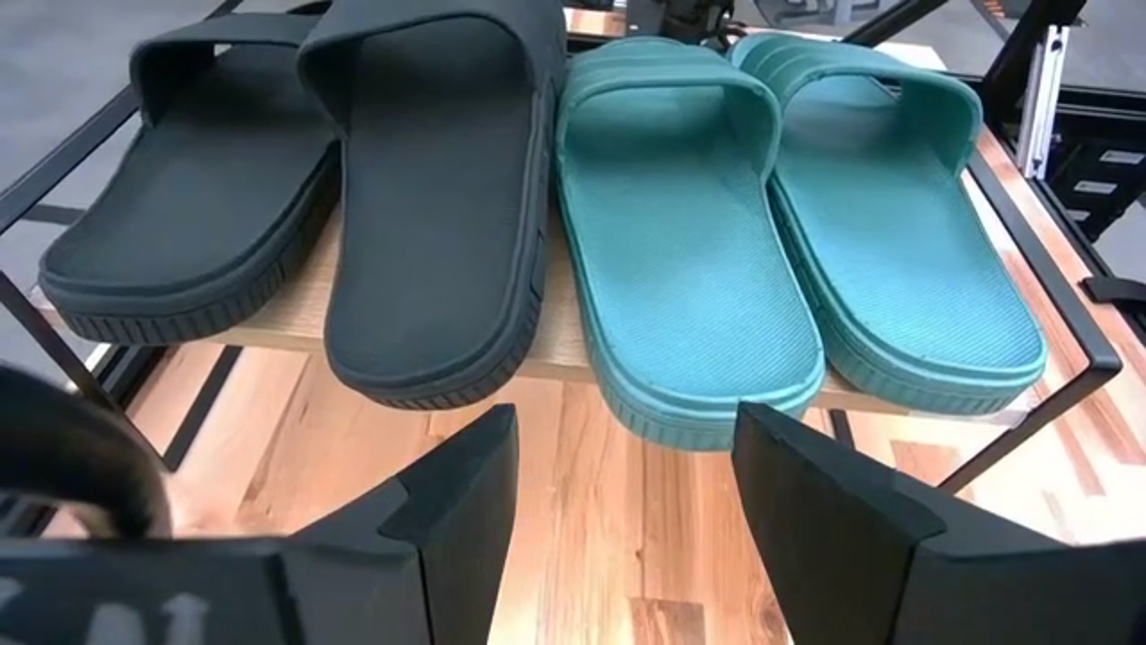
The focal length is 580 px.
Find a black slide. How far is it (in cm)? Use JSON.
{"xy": [197, 232], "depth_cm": 20.5}
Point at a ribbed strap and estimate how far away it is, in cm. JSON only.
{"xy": [790, 61], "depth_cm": 27.0}
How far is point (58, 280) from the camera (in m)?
0.19
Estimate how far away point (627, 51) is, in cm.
27.8
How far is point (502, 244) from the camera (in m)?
0.20
